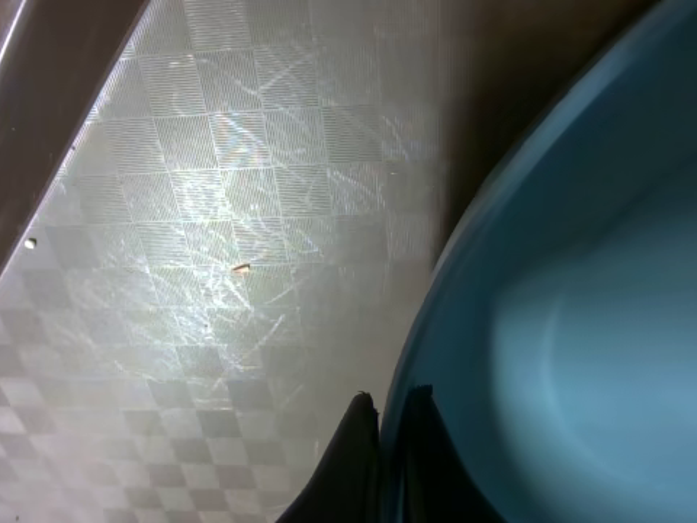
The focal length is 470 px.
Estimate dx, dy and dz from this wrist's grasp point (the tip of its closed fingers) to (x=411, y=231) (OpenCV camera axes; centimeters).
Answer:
(1.0, -4.2, 1.9)

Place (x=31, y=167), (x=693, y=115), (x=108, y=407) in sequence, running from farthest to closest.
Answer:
(x=108, y=407)
(x=31, y=167)
(x=693, y=115)

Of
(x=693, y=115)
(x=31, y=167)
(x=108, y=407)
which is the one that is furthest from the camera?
(x=108, y=407)

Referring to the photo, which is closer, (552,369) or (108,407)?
(552,369)

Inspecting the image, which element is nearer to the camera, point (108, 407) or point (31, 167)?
point (31, 167)

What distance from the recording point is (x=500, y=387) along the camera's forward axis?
0.379ft

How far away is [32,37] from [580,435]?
16.2 centimetres

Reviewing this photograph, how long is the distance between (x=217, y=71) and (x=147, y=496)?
0.496 feet

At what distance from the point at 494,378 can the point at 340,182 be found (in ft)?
0.199

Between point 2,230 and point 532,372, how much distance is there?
0.460ft

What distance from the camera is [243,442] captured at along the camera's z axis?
155mm

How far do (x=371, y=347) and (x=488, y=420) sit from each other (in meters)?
0.036

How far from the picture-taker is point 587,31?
0.089m

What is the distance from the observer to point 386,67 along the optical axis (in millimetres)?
97

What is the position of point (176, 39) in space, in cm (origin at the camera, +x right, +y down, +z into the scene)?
(-3.6, -4.6, 10.0)

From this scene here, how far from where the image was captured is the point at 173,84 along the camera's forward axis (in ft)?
0.343

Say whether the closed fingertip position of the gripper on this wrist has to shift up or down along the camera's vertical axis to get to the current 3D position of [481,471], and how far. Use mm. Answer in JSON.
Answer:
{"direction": "down", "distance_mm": 19}

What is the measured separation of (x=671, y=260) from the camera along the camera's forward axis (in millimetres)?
105

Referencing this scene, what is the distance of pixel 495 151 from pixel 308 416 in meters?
0.095

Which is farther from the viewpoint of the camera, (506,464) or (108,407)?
(108,407)

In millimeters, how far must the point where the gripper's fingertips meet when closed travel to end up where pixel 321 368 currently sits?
44

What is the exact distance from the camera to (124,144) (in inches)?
4.43

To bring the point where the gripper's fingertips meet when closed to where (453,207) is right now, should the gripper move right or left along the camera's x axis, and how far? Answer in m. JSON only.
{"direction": "right", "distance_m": 0.019}

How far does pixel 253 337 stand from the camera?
13.4 centimetres

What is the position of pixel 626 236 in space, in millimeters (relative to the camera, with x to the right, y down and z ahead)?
(64, -6, 104)

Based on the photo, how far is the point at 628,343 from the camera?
0.377 feet

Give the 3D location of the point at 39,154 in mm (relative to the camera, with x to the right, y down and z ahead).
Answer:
(-72, -25, 114)
